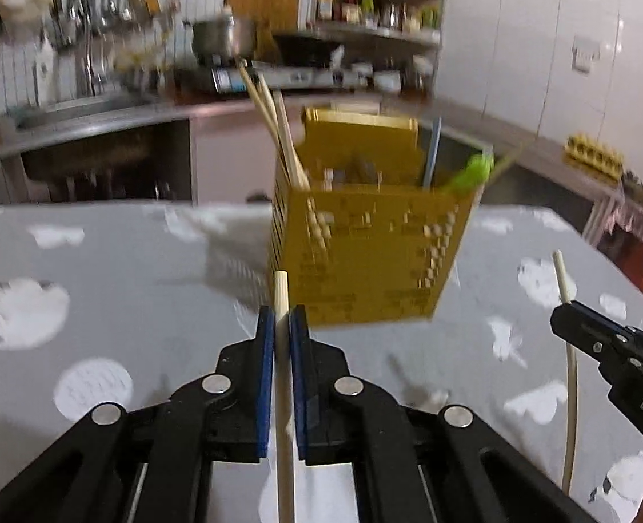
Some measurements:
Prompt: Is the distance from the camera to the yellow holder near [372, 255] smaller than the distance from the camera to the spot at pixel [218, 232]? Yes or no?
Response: yes

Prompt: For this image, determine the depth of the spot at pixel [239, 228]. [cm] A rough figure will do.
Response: 40 cm

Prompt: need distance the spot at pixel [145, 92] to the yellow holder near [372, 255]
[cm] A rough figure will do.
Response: 118 cm

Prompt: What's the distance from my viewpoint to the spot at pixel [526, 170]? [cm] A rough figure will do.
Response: 116 cm

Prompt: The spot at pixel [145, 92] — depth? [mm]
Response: 1048 mm

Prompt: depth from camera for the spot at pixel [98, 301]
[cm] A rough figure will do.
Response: 27 cm

